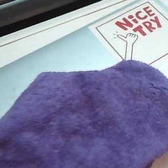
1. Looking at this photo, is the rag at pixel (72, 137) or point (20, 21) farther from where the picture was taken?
Point (20, 21)
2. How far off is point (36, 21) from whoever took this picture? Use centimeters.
Approx. 34.8 cm
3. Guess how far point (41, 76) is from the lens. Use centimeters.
Approx. 23.1 cm
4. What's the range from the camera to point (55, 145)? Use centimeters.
Approx. 19.7 cm
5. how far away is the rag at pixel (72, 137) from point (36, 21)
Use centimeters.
Approx. 20.1 cm
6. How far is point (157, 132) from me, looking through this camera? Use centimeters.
Approx. 19.0 cm
